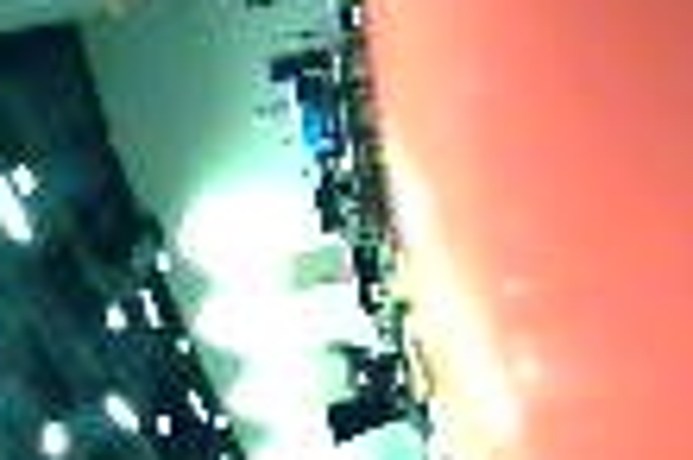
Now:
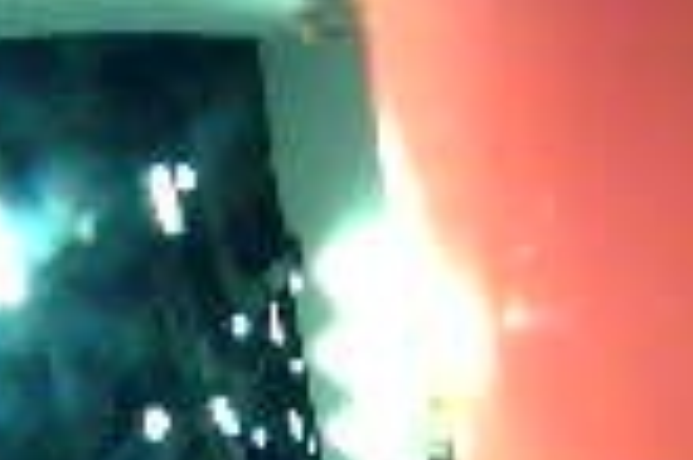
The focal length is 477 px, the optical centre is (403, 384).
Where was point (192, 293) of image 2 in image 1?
[55, 291]
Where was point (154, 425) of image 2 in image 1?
[49, 435]
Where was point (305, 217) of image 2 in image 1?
[156, 195]
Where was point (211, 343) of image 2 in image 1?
[87, 340]
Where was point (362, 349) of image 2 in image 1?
[237, 310]
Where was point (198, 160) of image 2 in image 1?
[41, 157]
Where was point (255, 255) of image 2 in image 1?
[111, 243]
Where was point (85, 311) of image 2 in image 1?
out of view
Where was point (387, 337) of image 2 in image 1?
[266, 294]
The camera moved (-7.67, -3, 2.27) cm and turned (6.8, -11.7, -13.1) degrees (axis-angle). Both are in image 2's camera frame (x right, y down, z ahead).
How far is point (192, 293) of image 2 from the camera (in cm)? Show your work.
Match in image 1: (55, 291)
Lens distortion: too large to triangulate
Estimated depth: about 401.7 cm
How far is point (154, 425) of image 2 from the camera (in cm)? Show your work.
Match in image 1: (49, 435)
Lens distortion: too large to triangulate
Estimated depth: about 357.8 cm
